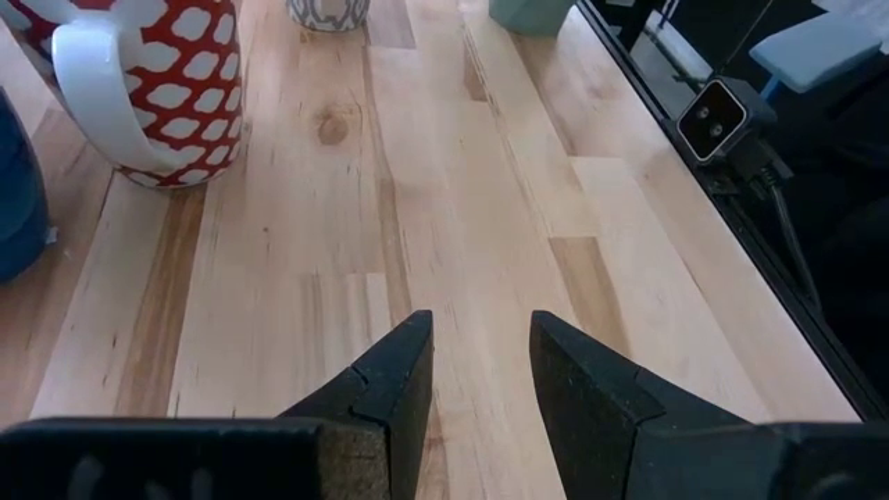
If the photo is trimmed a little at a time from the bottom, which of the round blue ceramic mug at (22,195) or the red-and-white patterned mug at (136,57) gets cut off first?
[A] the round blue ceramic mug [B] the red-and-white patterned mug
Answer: A
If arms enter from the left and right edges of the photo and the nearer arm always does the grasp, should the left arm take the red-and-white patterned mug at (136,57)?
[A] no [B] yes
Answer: B
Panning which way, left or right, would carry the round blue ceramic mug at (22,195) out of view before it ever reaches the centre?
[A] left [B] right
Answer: B
